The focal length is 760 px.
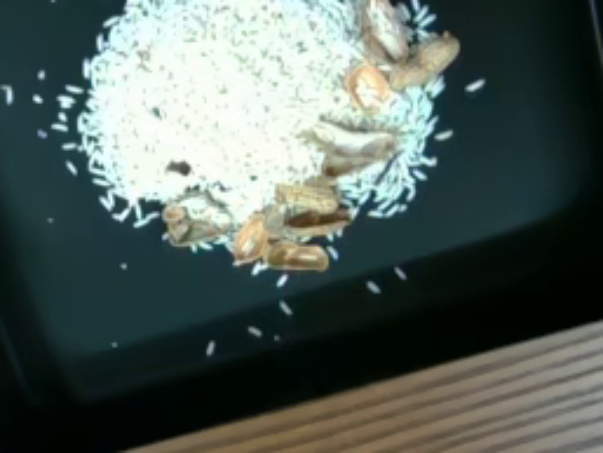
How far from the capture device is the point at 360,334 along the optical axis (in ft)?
1.029

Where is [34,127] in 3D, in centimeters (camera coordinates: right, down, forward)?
(-10.2, -3.9, 28.4)

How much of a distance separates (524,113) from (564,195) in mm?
35

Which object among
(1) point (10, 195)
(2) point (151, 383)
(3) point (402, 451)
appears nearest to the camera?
(1) point (10, 195)

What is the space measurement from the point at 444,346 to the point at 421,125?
8.2 centimetres

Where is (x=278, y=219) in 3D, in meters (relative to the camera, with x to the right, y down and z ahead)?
(-0.010, -0.002, 0.300)

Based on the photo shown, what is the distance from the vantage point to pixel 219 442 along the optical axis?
317mm

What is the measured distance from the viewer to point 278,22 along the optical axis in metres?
0.289

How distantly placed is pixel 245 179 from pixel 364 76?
56 millimetres

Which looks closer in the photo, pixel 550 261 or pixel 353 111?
pixel 353 111

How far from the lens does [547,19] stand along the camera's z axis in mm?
304

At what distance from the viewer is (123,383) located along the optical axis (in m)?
0.306

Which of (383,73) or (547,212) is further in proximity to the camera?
(547,212)

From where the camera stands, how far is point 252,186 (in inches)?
11.66

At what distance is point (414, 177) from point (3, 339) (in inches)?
6.83

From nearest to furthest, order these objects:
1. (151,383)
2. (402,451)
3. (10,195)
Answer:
(10,195), (151,383), (402,451)

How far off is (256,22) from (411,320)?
12.9cm

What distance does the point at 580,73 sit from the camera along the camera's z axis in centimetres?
30.9

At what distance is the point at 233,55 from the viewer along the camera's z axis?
288 millimetres

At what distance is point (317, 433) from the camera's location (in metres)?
0.323

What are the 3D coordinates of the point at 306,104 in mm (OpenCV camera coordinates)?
(0, -44, 294)

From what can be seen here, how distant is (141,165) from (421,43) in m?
0.110
